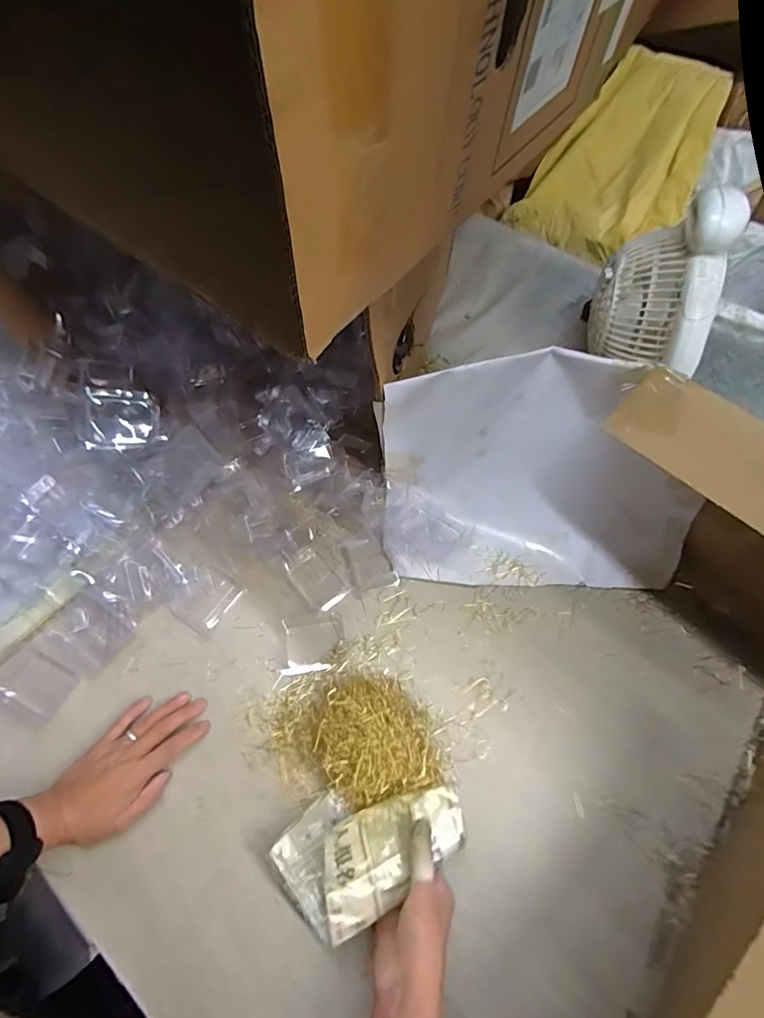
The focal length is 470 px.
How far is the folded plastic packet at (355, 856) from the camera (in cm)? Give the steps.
Edge pixels: (296, 910), (454, 791)
True size ~ 18.1 cm
Size in the image = sqrt((454 - 296)**2 + (910 - 791)**2) = 198 px
Depth = focal length * true size / size in the image = 470 * 18.1 / 198 = 43.0 cm
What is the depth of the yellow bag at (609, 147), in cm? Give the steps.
Edge pixels: (700, 61), (567, 252)
True size ~ 51.4 cm
Size in the image = sqrt((700 - 567)**2 + (252 - 61)**2) = 233 px
Depth = focal length * true size / size in the image = 470 * 51.4 / 233 = 103.7 cm
